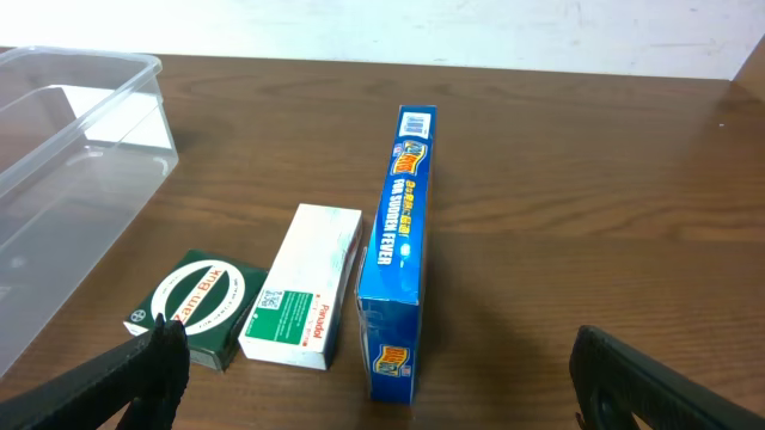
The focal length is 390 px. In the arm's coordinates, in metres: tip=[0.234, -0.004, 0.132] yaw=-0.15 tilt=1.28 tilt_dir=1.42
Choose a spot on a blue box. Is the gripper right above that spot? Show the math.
Blue box: at (391, 278)
Where the gripper would land: below the picture
Error right in the picture ≈ 0.006 m
Error up in the picture ≈ 0.055 m
Picture right, in the arm's axes = (cos(yaw), sin(yaw)) = (cos(-0.15), sin(-0.15)) = (0.989, -0.149)
Picture up, in the arm's axes = (-sin(yaw), cos(yaw)) = (0.149, 0.989)
Move = error right × picture right + error up × picture up = 0.006 × (0.989, -0.149) + 0.055 × (0.149, 0.989) = (0.014, 0.054) m
Goal = tip + move = (0.234, -0.004) + (0.014, 0.054) = (0.248, 0.050) m
Length of the move = √(0.014² + 0.054²) = 0.056 m
Lined up (within 0.02 m)? 0.056 ≥ 0.02, so no
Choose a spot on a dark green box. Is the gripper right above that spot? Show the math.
Dark green box: at (206, 294)
Where the gripper would land: below the picture
Error right in the picture ≈ -0.108 m
Error up in the picture ≈ 0.100 m
Picture right, in the arm's axes = (cos(yaw), sin(yaw)) = (cos(-0.15), sin(-0.15)) = (0.989, -0.149)
Picture up, in the arm's axes = (-sin(yaw), cos(yaw)) = (0.149, 0.989)
Move = error right × picture right + error up × picture up = -0.108 × (0.989, -0.149) + 0.100 × (0.149, 0.989) = (-0.092, 0.115) m
Goal = tip + move = (0.234, -0.004) + (-0.092, 0.115) = (0.142, 0.111) m
Length of the move = √((-0.092)² + 0.115²) = 0.147 m
Lined up (within 0.02 m)? 0.147 ≥ 0.02, so no
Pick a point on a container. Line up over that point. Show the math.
Container: at (89, 155)
Where the gripper would land: below the picture
Error right in the picture ≈ -0.196 m
Error up in the picture ≈ 0.171 m
Picture right, in the arm's axes = (cos(yaw), sin(yaw)) = (cos(-0.15), sin(-0.15)) = (0.989, -0.149)
Picture up, in the arm's axes = (-sin(yaw), cos(yaw)) = (0.149, 0.989)
Move = error right × picture right + error up × picture up = -0.196 × (0.989, -0.149) + 0.171 × (0.149, 0.989) = (-0.168, 0.198) m
Goal = tip + move = (0.234, -0.004) + (-0.168, 0.198) = (0.066, 0.194) m
Length of the move = √((-0.168)² + 0.198²) = 0.260 m
Lined up before the move (within 0.02 m)? 0.260 ≥ 0.02, so no
